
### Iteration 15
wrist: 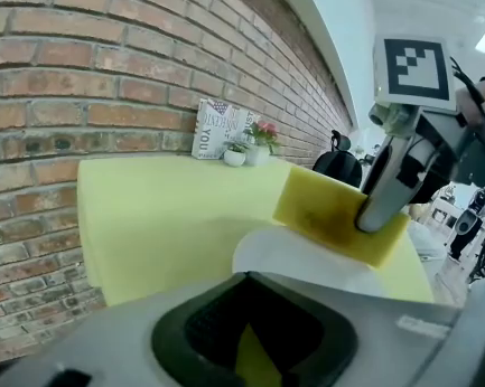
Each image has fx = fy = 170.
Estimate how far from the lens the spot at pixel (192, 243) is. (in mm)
about 161 millimetres
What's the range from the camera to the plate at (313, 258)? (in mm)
about 158 millimetres
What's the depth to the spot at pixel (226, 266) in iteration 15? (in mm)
about 141 millimetres
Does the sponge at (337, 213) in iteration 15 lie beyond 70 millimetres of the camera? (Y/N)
Y

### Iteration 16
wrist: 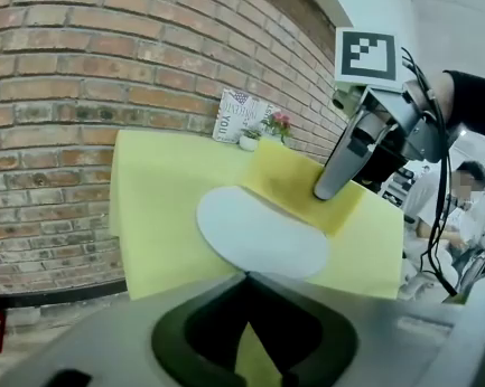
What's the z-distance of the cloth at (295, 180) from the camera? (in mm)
about 200 millimetres
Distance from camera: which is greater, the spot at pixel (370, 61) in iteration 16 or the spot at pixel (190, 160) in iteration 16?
the spot at pixel (190, 160) in iteration 16
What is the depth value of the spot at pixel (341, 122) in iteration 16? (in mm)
about 1072 millimetres
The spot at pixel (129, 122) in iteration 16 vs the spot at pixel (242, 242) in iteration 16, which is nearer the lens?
the spot at pixel (242, 242) in iteration 16
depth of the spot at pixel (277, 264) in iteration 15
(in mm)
about 145 millimetres
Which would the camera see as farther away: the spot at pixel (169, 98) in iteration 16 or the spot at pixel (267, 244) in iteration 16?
the spot at pixel (169, 98) in iteration 16
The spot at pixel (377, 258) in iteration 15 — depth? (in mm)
about 155 millimetres
